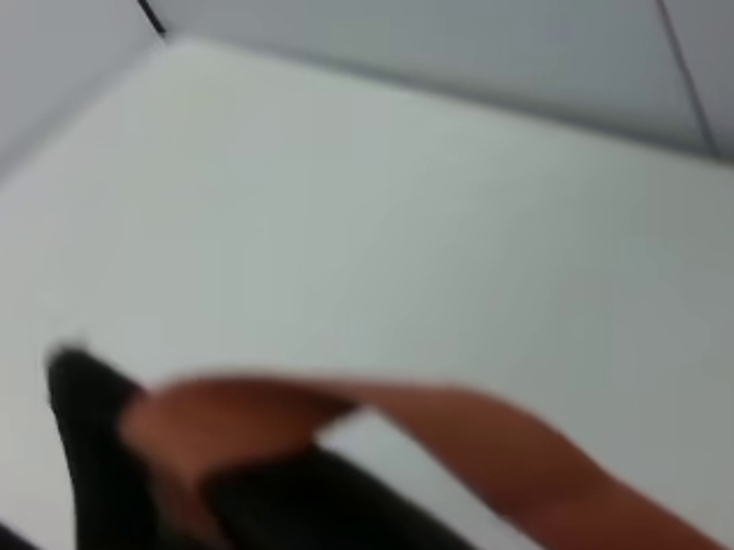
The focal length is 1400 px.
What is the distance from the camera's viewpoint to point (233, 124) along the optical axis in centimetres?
78.7

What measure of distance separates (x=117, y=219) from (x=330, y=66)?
142mm

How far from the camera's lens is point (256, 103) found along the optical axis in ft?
2.60

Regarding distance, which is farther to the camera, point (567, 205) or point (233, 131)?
point (233, 131)

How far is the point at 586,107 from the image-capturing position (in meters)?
0.62

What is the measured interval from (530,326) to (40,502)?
227 millimetres

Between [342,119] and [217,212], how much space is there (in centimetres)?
8.2

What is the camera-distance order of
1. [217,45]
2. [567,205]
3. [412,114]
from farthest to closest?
[217,45] → [412,114] → [567,205]

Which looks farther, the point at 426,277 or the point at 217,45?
the point at 217,45

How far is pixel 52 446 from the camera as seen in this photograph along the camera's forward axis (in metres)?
0.65

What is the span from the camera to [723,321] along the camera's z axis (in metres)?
0.52

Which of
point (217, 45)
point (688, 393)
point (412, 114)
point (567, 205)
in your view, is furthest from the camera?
point (217, 45)

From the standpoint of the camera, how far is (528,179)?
63.2 cm

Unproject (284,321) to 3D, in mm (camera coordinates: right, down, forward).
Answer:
(-37, 21, 637)

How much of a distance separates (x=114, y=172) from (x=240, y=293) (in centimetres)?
17.2

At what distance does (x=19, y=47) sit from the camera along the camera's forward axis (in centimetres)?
84.6

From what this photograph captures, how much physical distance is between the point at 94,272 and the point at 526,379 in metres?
0.28

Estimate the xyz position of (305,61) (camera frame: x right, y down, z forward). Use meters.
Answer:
(-0.034, -0.119, 0.778)

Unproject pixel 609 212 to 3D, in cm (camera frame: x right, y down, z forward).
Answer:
(10.3, -2.6, 59.1)

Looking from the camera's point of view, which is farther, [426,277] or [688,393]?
[426,277]

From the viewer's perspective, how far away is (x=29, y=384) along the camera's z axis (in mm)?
687

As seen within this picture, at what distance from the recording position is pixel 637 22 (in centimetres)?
54.9

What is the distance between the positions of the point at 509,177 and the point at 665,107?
86mm
